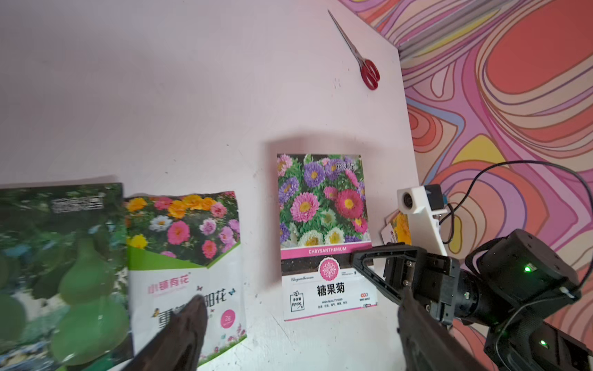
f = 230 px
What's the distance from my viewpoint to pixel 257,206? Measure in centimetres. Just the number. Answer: 28.2
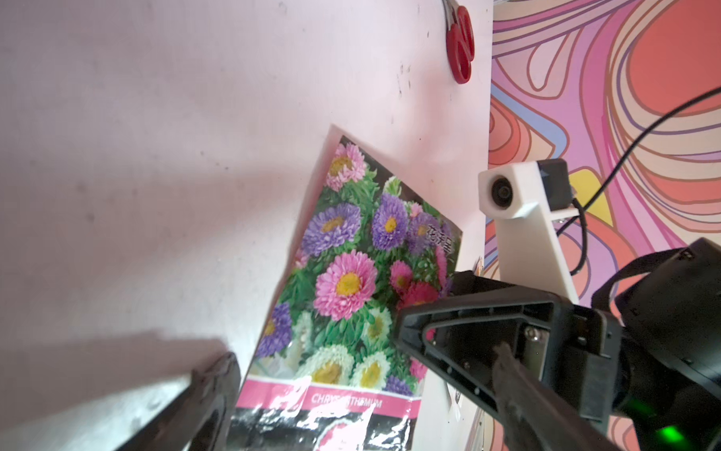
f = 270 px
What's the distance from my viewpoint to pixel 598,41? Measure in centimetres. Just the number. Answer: 39.6
